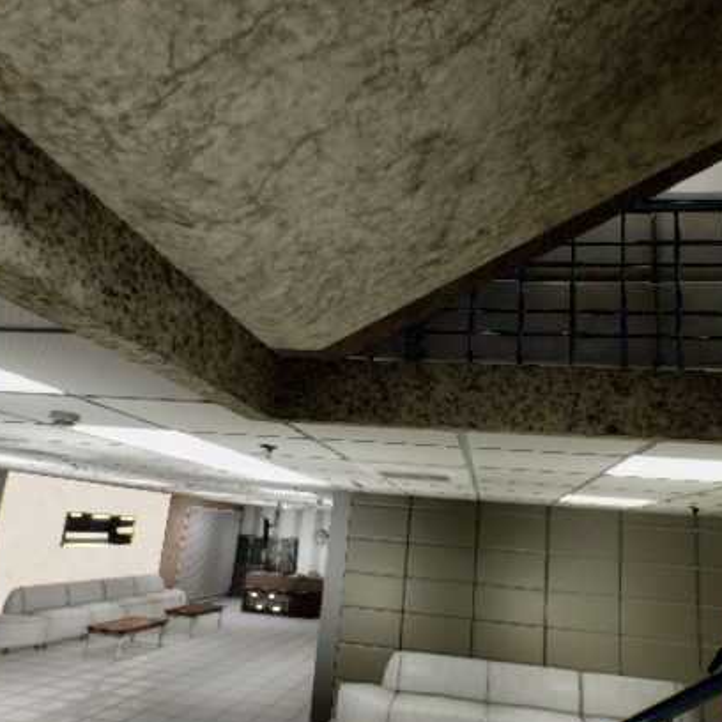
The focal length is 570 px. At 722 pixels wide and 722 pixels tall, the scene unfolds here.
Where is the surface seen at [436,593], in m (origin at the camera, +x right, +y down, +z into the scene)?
(1.11, 3.39, 7.88)

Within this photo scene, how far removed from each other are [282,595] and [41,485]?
7733mm

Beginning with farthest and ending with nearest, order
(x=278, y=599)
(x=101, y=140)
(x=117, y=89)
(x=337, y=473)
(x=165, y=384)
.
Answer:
(x=278, y=599)
(x=337, y=473)
(x=165, y=384)
(x=101, y=140)
(x=117, y=89)

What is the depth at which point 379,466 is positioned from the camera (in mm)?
4653

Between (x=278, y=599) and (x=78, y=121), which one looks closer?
(x=78, y=121)

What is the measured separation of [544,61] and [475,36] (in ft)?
0.95

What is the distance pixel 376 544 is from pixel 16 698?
5535mm

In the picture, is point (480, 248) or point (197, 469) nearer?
point (480, 248)

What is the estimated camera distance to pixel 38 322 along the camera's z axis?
192 cm

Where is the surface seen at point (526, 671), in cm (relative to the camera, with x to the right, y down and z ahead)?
(225, 421, 718)

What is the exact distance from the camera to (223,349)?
2.22m

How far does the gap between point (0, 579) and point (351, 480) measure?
8524 millimetres

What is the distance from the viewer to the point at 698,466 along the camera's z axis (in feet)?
11.2

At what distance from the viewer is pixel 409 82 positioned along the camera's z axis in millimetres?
1482

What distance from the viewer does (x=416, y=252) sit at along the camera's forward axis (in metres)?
2.21

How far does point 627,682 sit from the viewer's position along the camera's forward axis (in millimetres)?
6881

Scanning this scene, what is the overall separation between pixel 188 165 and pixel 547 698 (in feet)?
26.0

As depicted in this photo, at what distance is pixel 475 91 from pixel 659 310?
175 centimetres

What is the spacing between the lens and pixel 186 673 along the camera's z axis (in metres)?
9.89

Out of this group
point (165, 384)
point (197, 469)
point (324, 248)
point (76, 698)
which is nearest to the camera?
point (324, 248)

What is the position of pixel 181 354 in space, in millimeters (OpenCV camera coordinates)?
(-586, -11, 1935)

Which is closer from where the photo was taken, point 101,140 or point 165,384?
point 101,140

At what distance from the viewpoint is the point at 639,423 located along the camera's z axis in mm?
2308
